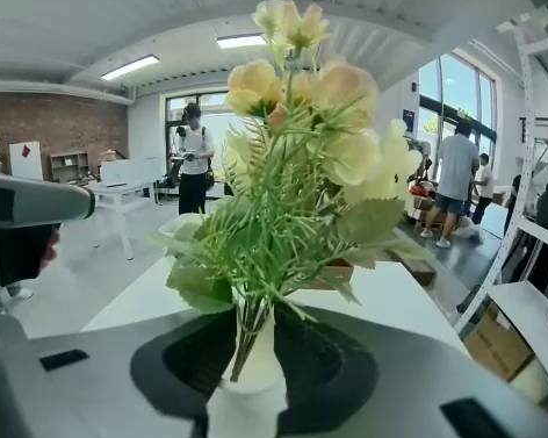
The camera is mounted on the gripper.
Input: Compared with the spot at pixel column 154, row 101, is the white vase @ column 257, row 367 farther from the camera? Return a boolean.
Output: False
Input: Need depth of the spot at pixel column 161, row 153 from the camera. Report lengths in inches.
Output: Roughly 140.4 inches
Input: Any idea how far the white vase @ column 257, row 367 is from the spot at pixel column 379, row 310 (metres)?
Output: Roughly 0.304 metres
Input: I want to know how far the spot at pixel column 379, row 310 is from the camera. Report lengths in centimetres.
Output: Roughly 36.1 centimetres
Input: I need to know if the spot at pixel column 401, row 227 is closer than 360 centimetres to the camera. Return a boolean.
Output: True
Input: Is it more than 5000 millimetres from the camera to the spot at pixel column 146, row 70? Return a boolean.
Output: False
